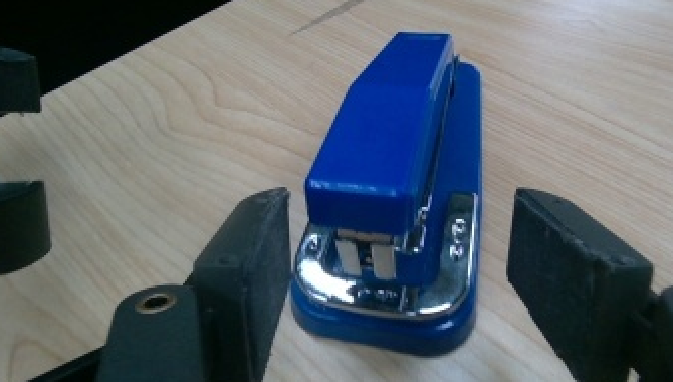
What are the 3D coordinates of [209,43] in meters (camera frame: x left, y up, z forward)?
(0.074, 0.087, 0.265)

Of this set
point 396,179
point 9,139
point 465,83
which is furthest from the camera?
point 9,139

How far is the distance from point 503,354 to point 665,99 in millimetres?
142

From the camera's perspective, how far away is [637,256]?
0.218ft

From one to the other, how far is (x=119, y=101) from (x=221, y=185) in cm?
9.6

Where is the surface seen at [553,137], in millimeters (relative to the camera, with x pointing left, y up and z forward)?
(-89, 22, 174)

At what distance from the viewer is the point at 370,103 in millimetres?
113

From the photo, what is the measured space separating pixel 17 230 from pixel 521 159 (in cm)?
16.2

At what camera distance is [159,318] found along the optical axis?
2.46 inches

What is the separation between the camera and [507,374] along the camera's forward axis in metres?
0.12

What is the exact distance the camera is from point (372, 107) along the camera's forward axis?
0.11 m

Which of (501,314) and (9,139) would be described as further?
(9,139)

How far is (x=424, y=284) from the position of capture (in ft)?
0.40

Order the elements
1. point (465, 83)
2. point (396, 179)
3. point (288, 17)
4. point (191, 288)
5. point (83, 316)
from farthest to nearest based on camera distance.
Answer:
point (288, 17) > point (465, 83) > point (83, 316) > point (396, 179) > point (191, 288)

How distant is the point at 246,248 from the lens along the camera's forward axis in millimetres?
73

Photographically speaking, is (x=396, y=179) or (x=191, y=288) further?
(x=396, y=179)

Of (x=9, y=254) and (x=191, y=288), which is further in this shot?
(x=9, y=254)

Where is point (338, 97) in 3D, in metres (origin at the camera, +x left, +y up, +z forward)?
(-0.001, 0.045, 0.213)

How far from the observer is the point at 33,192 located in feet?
0.36

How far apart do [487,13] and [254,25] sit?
139 millimetres

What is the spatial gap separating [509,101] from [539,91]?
0.053ft

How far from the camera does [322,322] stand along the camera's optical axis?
0.421 feet

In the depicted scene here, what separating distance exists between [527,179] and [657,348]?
107mm
